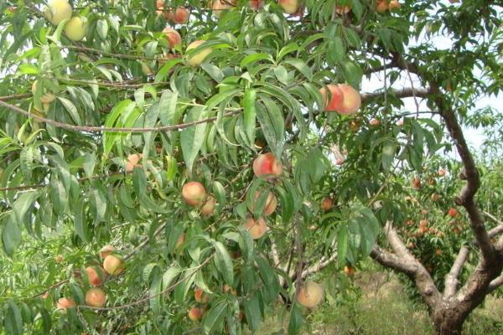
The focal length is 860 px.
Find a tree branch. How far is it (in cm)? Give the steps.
Location: (455, 273)
Opposite edges: (446, 297), (465, 246)
Apparent size = √((465 - 446)² + (297 - 246)²) = 54 px
Real size ≈ 31.4 cm
Distance from the camera = focal length · real size / apparent size = 860 · 31.4 / 54 = 500.1 cm
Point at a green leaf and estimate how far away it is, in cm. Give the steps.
Location: (193, 136)
Opposite edges: (187, 168), (199, 106)
Apparent size = √((199 - 187)² + (168 - 106)²) = 63 px
Real size ≈ 14.1 cm
Distance from the camera = focal length · real size / apparent size = 860 · 14.1 / 63 = 192.5 cm
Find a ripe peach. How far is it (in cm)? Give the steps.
Location: (267, 166)
Opposite edges: (253, 163), (282, 168)
Apparent size = √((282 - 253)² + (168 - 163)²) = 29 px
Real size ≈ 7.9 cm
Distance from the camera = focal length · real size / apparent size = 860 · 7.9 / 29 = 234.3 cm
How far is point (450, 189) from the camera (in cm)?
498.0
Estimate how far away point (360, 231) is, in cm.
235.5
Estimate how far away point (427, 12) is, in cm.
352.1
